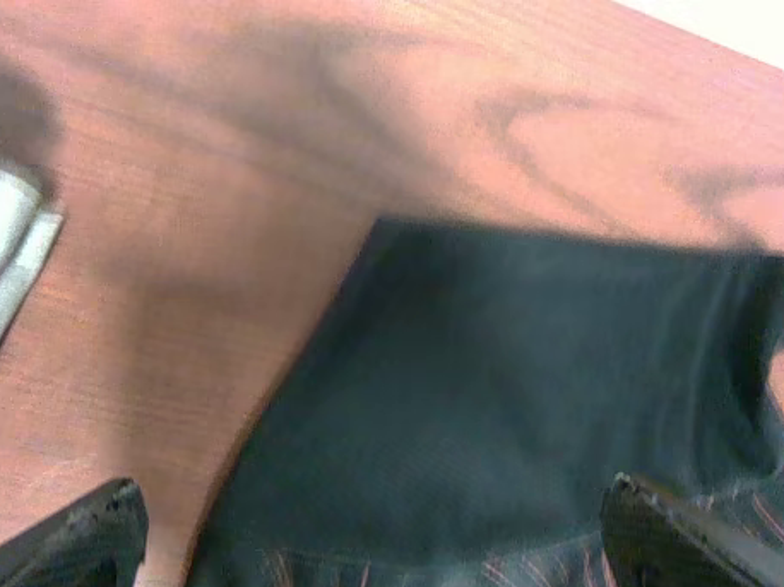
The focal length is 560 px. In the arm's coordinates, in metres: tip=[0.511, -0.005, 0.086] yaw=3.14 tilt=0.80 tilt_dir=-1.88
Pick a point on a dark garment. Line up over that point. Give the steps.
Dark garment: at (529, 361)
Spot straight below the gripper: (290, 492)
Offset right in the picture ≈ 0.091 m
Offset up in the picture ≈ 0.048 m
Picture right, in the arm's axes = (cos(yaw), sin(yaw)) = (cos(3.14), sin(3.14)) = (-1.000, 0.002)
Picture up, in the arm's axes = (-sin(yaw), cos(yaw)) = (-0.002, -1.000)
Move = offset right * picture right + offset up * picture up = 0.091 * (-1.000, 0.002) + 0.048 * (-0.002, -1.000) = (-0.091, -0.048) m
New position = tip + move = (0.511, -0.005) + (-0.091, -0.048) = (0.420, -0.053) m
Distance to move = sqrt((-0.091)^2 + (-0.048)^2) = 0.103 m
Lined up before moving (within 0.02 m)? 0.103 >= 0.02, so no
